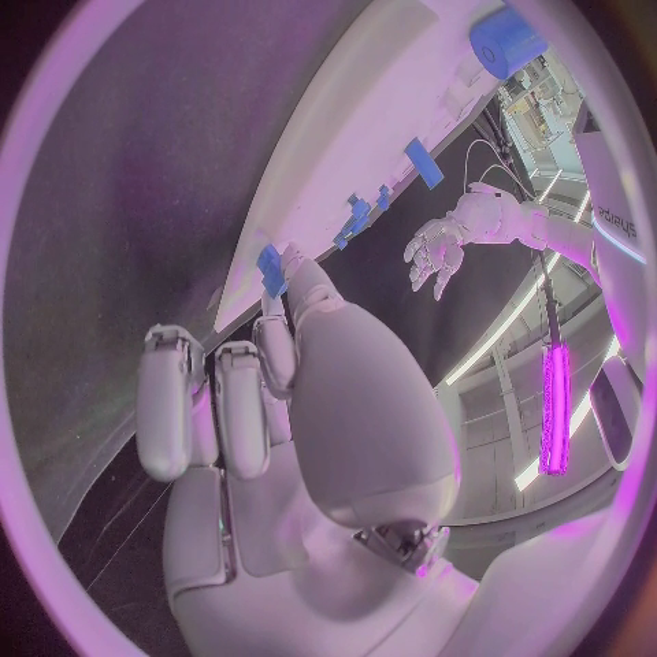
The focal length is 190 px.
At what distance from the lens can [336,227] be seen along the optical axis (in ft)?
0.711

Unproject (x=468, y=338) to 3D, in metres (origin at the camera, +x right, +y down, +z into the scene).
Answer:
(1.103, 0.067, 1.133)

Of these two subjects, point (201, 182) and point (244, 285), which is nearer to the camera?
point (201, 182)

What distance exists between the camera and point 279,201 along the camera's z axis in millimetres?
76

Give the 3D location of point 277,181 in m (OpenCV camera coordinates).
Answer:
(-0.020, -0.051, 0.070)

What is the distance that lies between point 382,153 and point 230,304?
0.508ft

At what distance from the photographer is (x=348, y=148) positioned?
2.64 inches

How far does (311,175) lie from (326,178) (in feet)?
0.049

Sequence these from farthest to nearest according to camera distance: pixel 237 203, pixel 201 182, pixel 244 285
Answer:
pixel 244 285, pixel 237 203, pixel 201 182

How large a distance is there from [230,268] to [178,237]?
5.5 centimetres

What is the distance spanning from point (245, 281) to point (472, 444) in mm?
3229

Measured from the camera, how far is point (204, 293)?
0.105 meters

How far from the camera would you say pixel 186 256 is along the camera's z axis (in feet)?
0.219

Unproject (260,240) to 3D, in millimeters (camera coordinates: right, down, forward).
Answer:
(-36, -41, 99)

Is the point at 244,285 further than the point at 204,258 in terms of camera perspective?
Yes

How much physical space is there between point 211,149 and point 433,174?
0.163 metres

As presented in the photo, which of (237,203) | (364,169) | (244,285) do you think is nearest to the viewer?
(237,203)

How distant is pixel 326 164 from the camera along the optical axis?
2.67 inches

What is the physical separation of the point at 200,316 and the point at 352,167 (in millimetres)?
134

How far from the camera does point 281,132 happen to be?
0.056m

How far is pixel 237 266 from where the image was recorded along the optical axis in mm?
108

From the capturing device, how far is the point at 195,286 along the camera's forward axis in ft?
0.292
